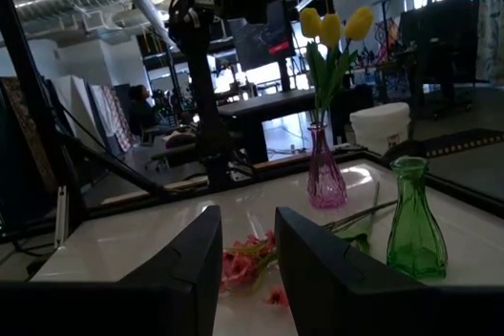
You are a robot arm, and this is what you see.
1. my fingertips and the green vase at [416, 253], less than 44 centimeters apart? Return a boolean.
true
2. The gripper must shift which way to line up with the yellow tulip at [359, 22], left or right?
right
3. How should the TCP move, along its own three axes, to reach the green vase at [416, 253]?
20.7 centimeters right; 15.4 centimeters down; 19.0 centimeters forward
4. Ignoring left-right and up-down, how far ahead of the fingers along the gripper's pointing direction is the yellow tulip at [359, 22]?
39.1 centimeters
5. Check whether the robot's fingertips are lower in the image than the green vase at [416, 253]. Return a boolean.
false
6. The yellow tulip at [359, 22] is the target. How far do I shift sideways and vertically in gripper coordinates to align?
18.9 centimeters right; 9.3 centimeters up
